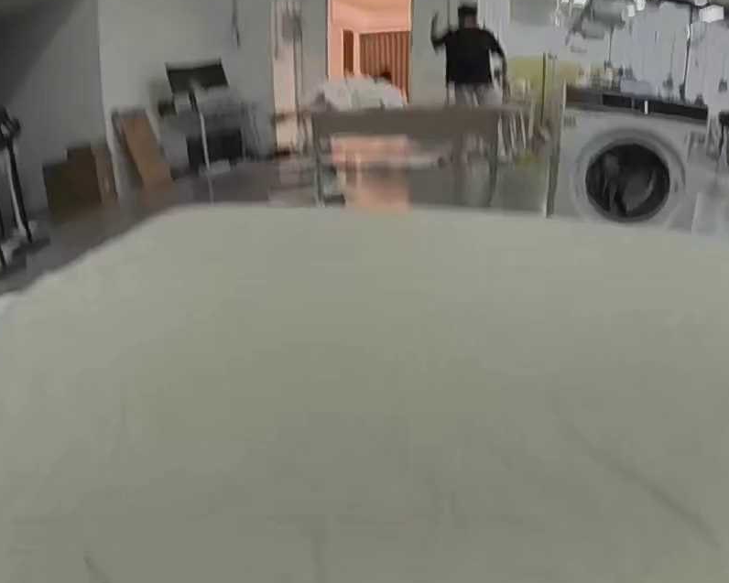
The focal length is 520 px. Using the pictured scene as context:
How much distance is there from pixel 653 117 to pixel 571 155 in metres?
0.36

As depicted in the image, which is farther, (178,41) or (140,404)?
(178,41)

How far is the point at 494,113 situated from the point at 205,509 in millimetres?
1908

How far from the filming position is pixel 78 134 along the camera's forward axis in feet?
16.46

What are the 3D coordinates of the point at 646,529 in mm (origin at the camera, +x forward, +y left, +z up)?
(250, -164, -138)

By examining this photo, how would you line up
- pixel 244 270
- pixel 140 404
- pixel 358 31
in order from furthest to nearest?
pixel 358 31, pixel 244 270, pixel 140 404

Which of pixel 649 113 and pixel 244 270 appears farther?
pixel 649 113

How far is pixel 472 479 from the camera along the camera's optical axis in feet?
1.02

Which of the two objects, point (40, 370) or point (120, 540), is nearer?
point (120, 540)

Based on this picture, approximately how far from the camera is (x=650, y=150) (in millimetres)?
1827

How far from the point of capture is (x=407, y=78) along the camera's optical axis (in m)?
6.68

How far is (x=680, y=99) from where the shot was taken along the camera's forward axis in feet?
5.63

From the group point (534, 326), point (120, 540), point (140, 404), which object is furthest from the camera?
point (534, 326)

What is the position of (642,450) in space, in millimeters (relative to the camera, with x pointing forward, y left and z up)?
(316, -195, -109)

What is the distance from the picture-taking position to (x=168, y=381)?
1.501ft

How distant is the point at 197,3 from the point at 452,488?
703.5 cm

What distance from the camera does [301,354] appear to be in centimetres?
48.3

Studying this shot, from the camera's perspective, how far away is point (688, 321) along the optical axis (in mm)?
503

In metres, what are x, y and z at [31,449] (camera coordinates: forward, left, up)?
(0.377, 0.289, -0.114)

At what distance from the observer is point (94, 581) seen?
253mm

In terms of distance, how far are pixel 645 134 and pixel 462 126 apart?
0.71 metres

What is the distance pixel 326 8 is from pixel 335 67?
845 mm

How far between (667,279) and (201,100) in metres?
5.98
